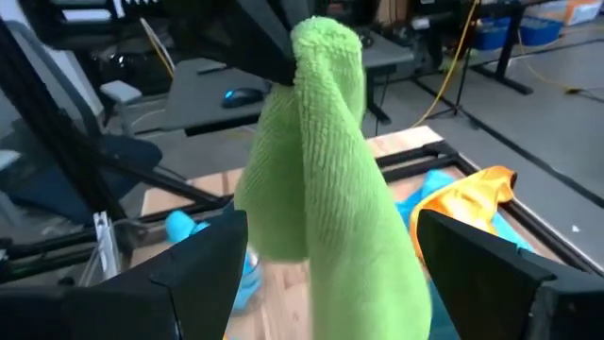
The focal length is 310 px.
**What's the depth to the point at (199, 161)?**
Looking through the camera, the point at (199, 161) is about 87.0 in away.

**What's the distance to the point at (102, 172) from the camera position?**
In camera coordinates, the point at (102, 172) has a depth of 20.9 in.

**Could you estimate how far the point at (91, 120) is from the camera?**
In camera coordinates, the point at (91, 120) has a depth of 63.8 in.

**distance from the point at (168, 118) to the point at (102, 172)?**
The point at (168, 118) and the point at (102, 172) sit about 17.7 in from each other.

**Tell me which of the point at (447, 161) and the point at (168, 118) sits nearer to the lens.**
Between the point at (447, 161) and the point at (168, 118), the lens is nearest to the point at (447, 161).

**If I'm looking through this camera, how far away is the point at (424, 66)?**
The distance between the lens and the point at (424, 66) is 130.2 in.

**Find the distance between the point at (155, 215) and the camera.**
Measured from the camera, the point at (155, 215) is 26.0 in away.

